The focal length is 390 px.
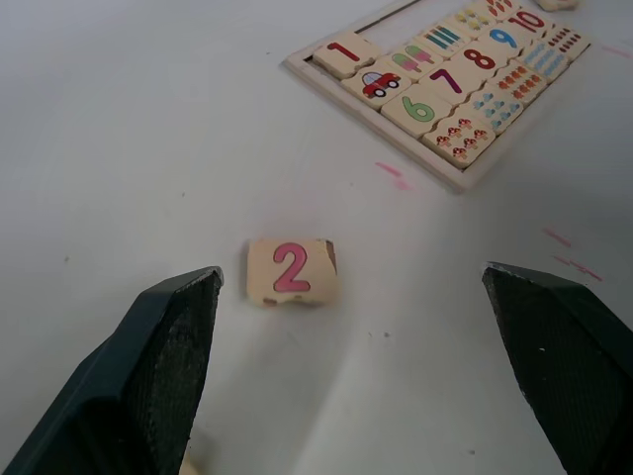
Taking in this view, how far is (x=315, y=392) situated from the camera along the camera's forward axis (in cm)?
13.3

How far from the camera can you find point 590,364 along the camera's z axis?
0.211ft

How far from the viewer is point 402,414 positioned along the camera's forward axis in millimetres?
133

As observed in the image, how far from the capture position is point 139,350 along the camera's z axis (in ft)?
0.199

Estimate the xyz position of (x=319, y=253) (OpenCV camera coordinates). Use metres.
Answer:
(0.001, 0.007, 0.156)

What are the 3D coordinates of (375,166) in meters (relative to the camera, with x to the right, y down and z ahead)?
(0.029, -0.034, 0.191)

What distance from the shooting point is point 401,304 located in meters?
0.154

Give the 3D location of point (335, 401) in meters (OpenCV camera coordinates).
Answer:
(0.007, 0.056, 0.133)

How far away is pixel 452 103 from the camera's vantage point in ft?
0.713

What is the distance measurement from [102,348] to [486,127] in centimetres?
21.1

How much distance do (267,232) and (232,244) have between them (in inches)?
0.60

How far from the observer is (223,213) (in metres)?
0.164

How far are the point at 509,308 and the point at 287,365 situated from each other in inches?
3.04

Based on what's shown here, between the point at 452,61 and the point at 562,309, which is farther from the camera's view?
the point at 452,61

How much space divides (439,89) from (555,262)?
0.113 meters

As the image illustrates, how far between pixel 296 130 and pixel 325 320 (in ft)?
0.325

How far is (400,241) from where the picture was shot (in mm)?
170

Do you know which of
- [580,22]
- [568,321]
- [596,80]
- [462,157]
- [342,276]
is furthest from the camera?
[580,22]

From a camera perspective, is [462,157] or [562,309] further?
[462,157]

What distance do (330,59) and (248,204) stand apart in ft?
0.355

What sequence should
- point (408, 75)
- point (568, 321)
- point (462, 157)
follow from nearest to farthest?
point (568, 321)
point (462, 157)
point (408, 75)

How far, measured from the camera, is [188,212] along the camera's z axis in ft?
0.531

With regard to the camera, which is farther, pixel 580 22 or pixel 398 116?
pixel 580 22
